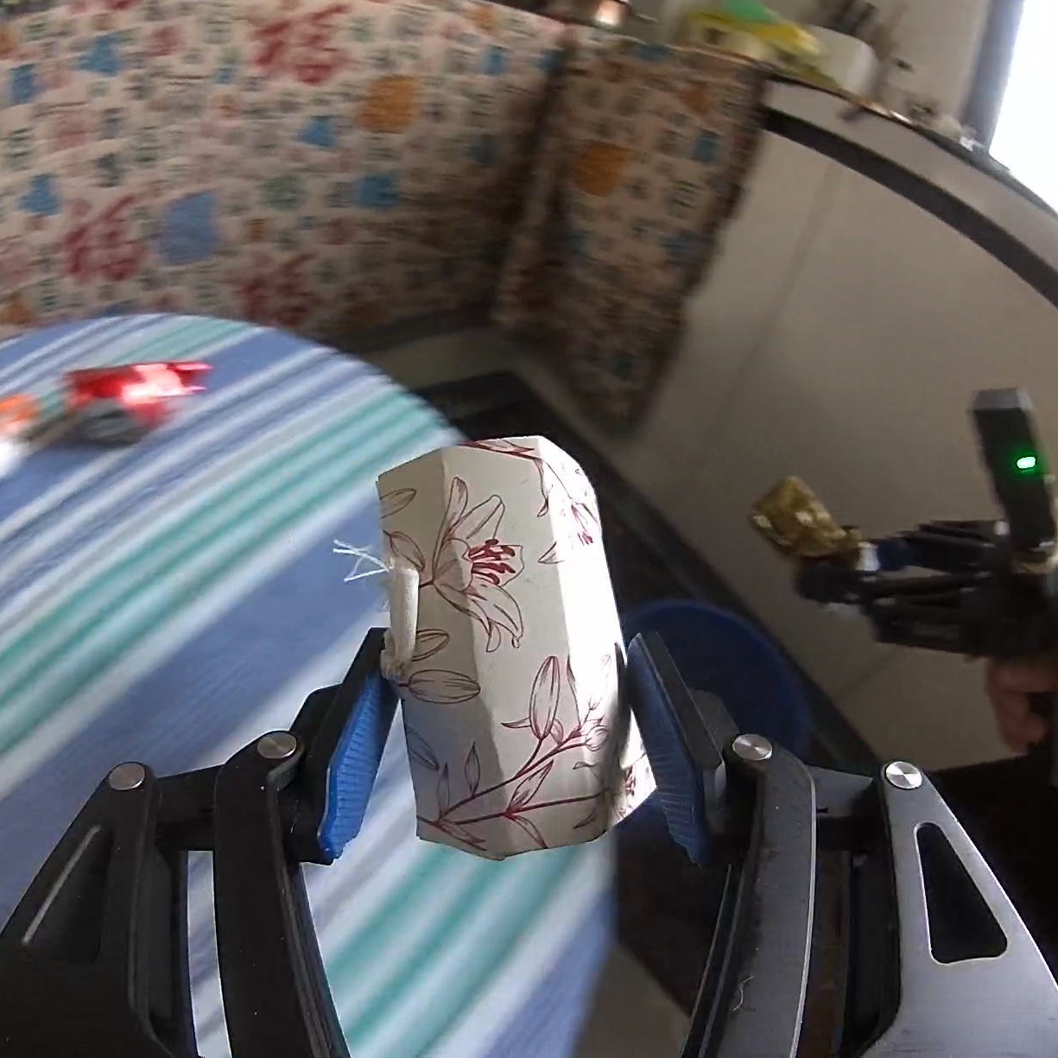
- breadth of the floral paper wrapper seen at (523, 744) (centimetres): 4.4
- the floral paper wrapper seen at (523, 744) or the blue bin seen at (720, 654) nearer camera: floral paper wrapper
